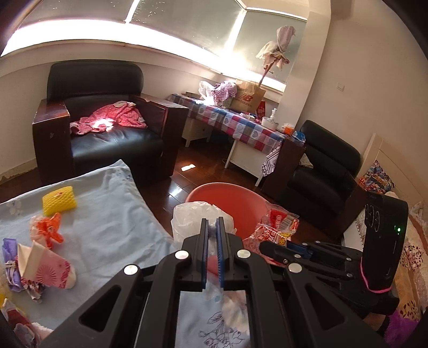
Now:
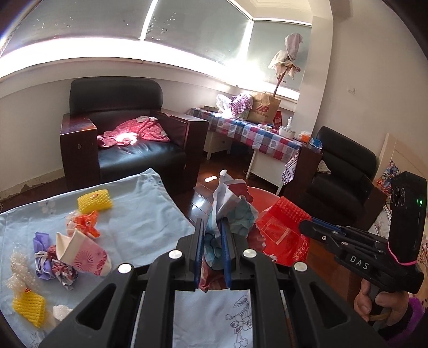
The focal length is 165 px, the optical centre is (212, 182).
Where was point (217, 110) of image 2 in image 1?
[198, 97]
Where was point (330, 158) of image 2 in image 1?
[313, 152]
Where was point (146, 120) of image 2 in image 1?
[124, 105]
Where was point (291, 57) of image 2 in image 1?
[281, 48]
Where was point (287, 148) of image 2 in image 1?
[269, 140]
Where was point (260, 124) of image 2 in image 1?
[243, 113]
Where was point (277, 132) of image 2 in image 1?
[259, 122]
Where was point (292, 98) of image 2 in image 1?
[278, 89]
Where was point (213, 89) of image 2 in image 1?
[196, 75]
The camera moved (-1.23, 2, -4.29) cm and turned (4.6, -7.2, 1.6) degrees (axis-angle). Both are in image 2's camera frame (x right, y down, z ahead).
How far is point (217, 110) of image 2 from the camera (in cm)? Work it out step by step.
Match in image 1: (198, 97)
Lens distortion: too large to triangulate
Estimated depth ≈ 187.9 cm
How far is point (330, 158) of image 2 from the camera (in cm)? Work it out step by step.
Match in image 1: (313, 152)
Lens distortion: too large to triangulate
Estimated depth ≈ 136.7 cm
